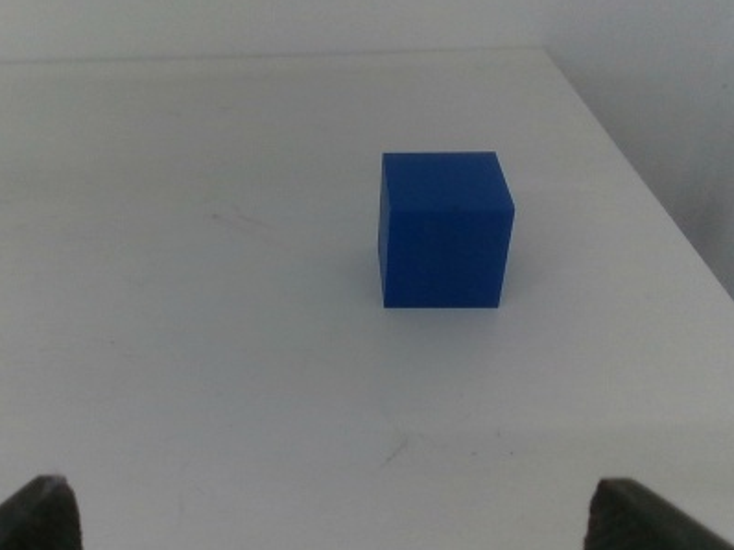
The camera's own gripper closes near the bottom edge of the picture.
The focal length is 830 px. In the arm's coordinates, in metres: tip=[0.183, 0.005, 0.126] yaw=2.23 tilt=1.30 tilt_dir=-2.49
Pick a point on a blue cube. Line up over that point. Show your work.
Blue cube: at (443, 227)
Going straight down, the gripper lands: below the image
Gap right in the image ≈ 0.057 m
Gap up in the image ≈ 0.222 m
Image right, in the arm's axes = (cos(yaw), sin(yaw)) = (cos(2.23), sin(2.23)) = (-0.612, 0.790)
Image up, in the arm's axes = (-sin(yaw), cos(yaw)) = (-0.790, -0.612)
Move = gap right × image right + gap up × image up = 0.057 × (-0.612, 0.790) + 0.222 × (-0.790, -0.612) = (-0.210, -0.091) m
Goal = tip + move = (0.183, 0.005) + (-0.210, -0.091) = (-0.027, -0.086) m
Length of the move = √((-0.210)² + (-0.091)²) = 0.229 m
Lined up to begin with (within 0.02 m)? 0.229 ≥ 0.02, so no
